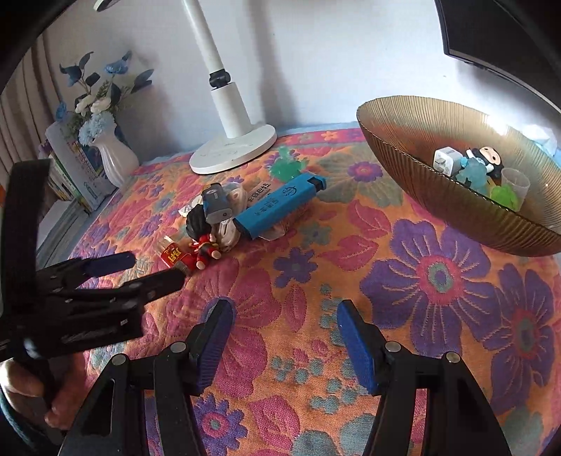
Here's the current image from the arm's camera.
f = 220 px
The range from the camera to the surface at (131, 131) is 16.9 inches.
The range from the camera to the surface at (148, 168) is 16.0 inches.
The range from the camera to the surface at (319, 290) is 5.5 inches.
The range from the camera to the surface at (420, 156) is 8.3 inches.
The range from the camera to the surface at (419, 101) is 7.8 inches.
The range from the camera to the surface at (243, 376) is 4.4 inches.
